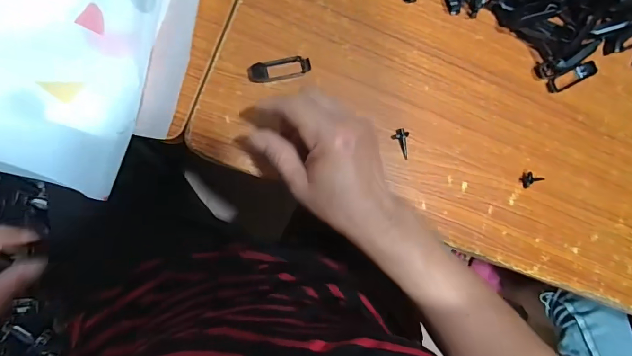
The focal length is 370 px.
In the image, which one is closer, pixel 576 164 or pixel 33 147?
pixel 33 147

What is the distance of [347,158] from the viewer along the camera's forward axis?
25.8 cm

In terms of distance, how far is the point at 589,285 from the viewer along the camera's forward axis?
394 millimetres

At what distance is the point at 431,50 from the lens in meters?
0.384

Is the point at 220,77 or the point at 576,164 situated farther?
the point at 576,164

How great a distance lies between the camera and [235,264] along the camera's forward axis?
40.5cm

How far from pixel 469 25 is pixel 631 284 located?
0.330 m

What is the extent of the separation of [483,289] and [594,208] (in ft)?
0.649

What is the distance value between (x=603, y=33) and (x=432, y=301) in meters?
0.348

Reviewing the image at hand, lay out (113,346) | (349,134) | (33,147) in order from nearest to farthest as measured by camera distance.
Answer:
(349,134) < (33,147) < (113,346)

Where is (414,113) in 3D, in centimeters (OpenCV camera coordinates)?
(10.1, -6.6, 37.6)

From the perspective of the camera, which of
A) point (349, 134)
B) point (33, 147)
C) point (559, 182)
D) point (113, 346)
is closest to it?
point (349, 134)

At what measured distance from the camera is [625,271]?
0.401 metres

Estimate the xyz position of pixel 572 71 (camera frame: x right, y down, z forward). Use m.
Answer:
(0.283, -0.118, 0.406)

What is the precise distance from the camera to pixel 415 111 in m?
0.377

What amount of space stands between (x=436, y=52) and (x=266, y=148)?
21.9 cm

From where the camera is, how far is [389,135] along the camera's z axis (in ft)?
1.215

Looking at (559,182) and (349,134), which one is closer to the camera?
(349,134)

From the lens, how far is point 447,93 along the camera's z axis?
386mm

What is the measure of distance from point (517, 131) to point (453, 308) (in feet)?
0.694

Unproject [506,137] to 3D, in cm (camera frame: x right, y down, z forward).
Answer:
(20.3, -4.3, 39.1)

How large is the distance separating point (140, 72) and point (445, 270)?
1.004ft

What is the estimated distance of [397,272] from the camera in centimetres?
28.8
